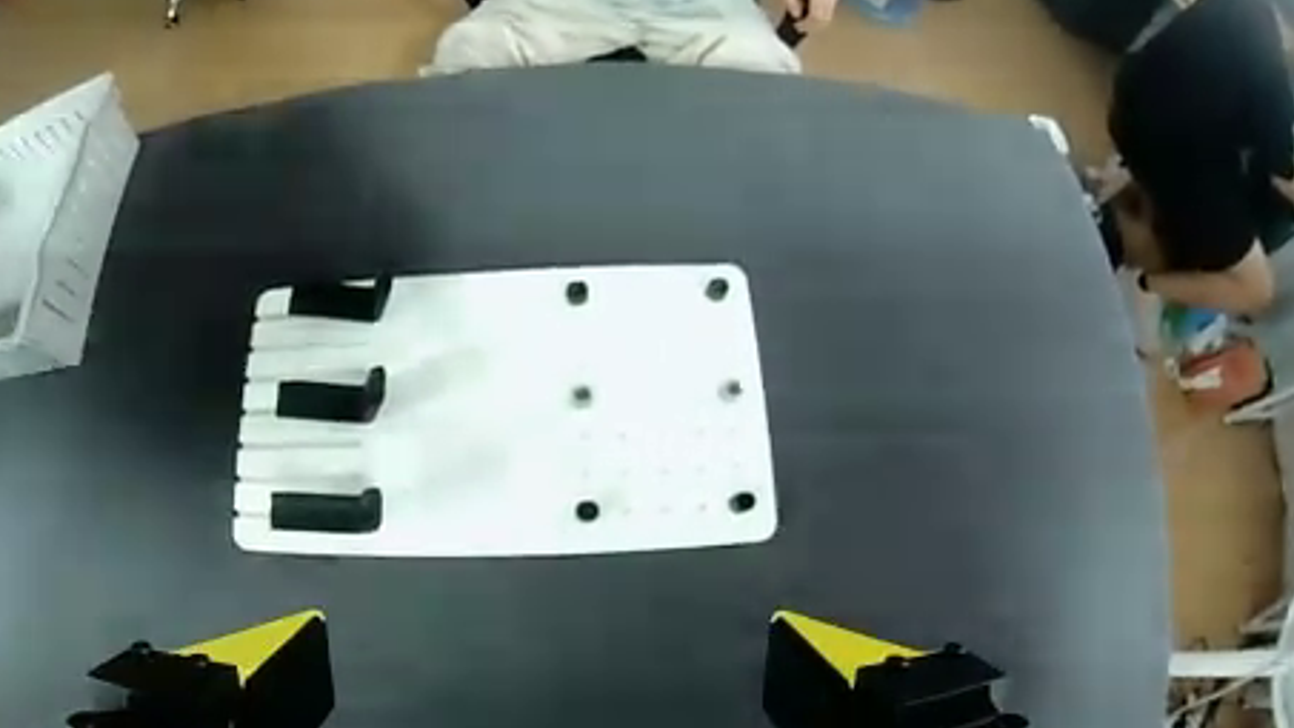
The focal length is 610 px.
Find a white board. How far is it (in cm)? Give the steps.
Location: (549, 426)
Edge pixels: (496, 274), (508, 554)
Size in the image = √((508 − 496)² + (554 − 274)²) = 280 px
Physical size ≈ 15.6 cm
Distance = focal length × physical size / size in the image = 610 × 15.6 / 280 = 34.0 cm
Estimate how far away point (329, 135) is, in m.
0.386
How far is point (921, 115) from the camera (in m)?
0.391
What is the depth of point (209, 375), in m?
0.336
